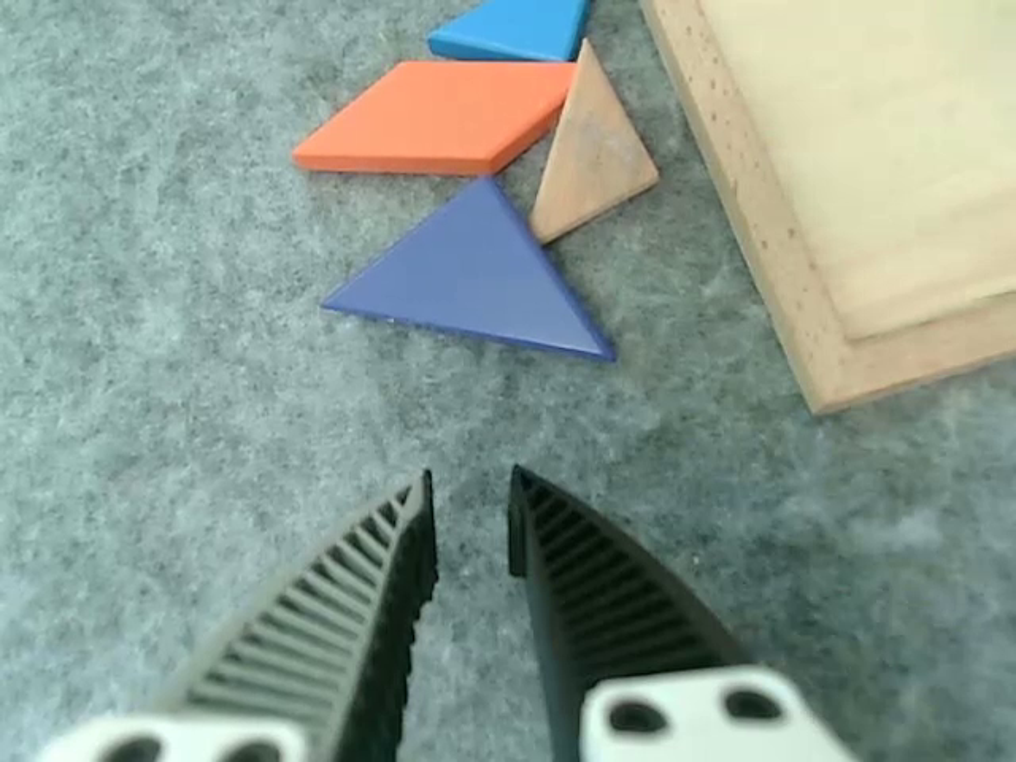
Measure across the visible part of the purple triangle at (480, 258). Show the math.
True size ≈ 3.4 cm
Edge pixels: (467, 335), (495, 180)
Size in pixels = sqrt((495 - 467)^2 + (335 - 180)^2) = 158 px
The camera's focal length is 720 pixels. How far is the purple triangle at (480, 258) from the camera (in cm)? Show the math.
Distance from the camera = focal length * true size / size in pixels = 720 * 3.4 / 158 = 15.5 cm
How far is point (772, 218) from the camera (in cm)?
15.1
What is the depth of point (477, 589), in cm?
15.0
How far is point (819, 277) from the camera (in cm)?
14.7
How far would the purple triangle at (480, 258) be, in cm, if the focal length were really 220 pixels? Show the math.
Distance from the camera = focal length * true size / size in pixels = 220 * 3.4 / 158 = 4.7 cm
